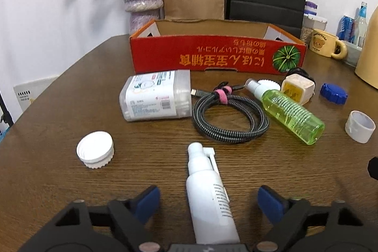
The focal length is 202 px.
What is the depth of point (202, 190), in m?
0.14
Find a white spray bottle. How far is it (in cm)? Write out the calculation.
Position in the image: (209, 197)
Endpoints: (187, 199), (225, 190)
Size in pixels = √((225 - 187)² + (199 - 190)²) = 39 px
Real size ≈ 2.8 cm
Depth = focal length × real size / size in pixels = 202 × 2.8 / 39 = 14.5 cm
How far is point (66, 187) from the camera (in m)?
0.16
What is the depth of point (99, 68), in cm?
37.8
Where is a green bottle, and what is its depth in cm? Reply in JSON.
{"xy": [291, 114], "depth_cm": 21.8}
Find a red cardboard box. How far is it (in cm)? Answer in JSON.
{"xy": [219, 53], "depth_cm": 33.1}
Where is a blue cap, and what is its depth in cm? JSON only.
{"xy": [334, 92], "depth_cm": 29.8}
